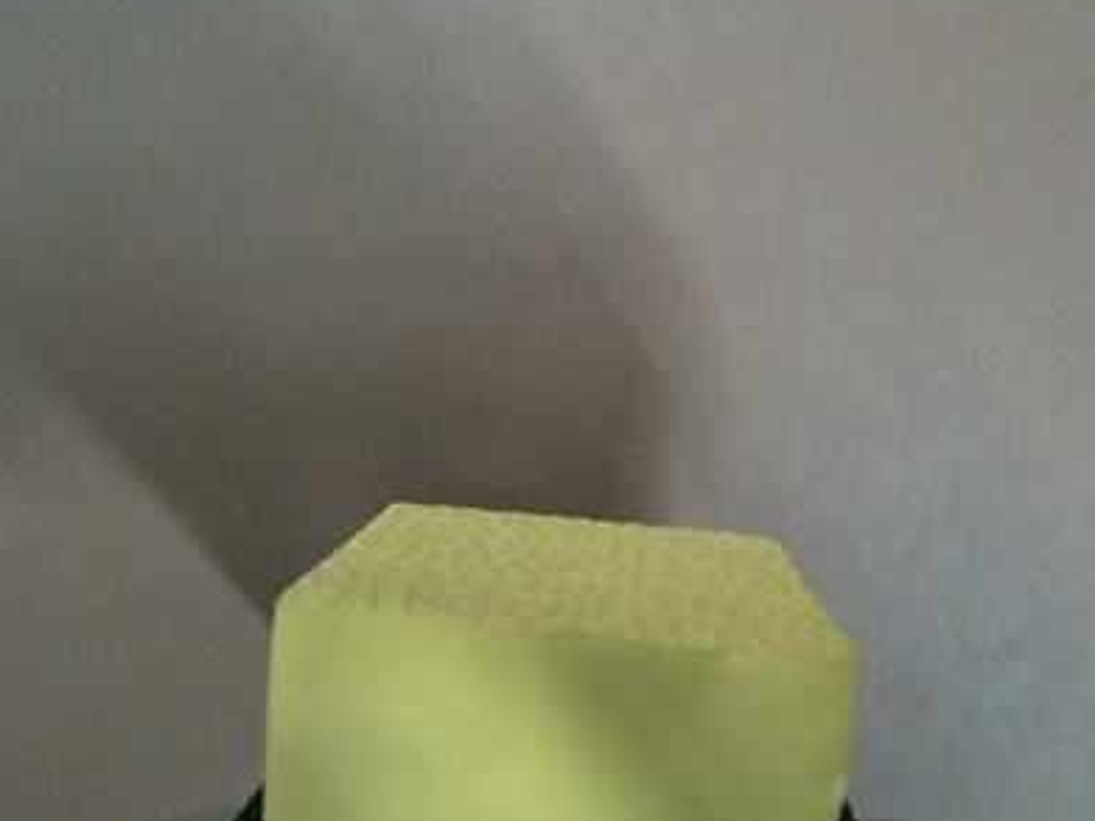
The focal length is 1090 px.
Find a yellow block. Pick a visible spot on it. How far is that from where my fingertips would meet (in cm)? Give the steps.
Where the fingertips would meet: at (565, 792), depth: about 16.4 cm
Yellow block: at (558, 735), depth: about 11.1 cm
Ahead = object depth - fingertip depth = 11.1 - 16.4 = -5.3 cm
Right of the fingertips: about 0.3 cm
Down from the fingertips: about -2.6 cm
Distance = sqrt(ahead^2 + right^2 + down^2) = sqrt((-5.3)^2 + 0.3^2 + (-2.6)^2) = 5.9 cm
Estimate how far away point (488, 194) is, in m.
0.186
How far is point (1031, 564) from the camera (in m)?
0.208
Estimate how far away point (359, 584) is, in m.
0.118
